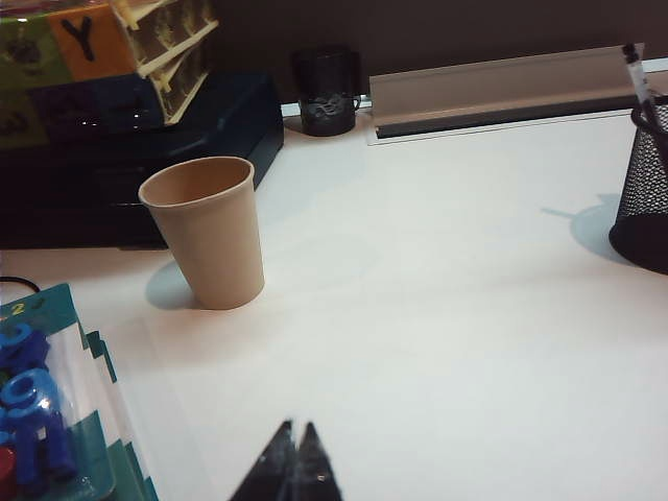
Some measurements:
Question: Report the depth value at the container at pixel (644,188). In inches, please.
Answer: The distance between the lens and the container at pixel (644,188) is 12.6 in.

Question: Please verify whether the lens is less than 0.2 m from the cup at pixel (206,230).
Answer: No

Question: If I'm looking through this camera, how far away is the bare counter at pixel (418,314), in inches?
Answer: From the viewpoint of this photo, the bare counter at pixel (418,314) is 12.6 in away.

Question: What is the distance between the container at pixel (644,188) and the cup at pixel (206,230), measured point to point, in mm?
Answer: Taking depth into account, the container at pixel (644,188) and the cup at pixel (206,230) are 292 mm apart.

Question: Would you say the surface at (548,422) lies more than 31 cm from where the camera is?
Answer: No

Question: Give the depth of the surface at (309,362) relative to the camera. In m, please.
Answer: In camera coordinates, the surface at (309,362) has a depth of 0.294 m.

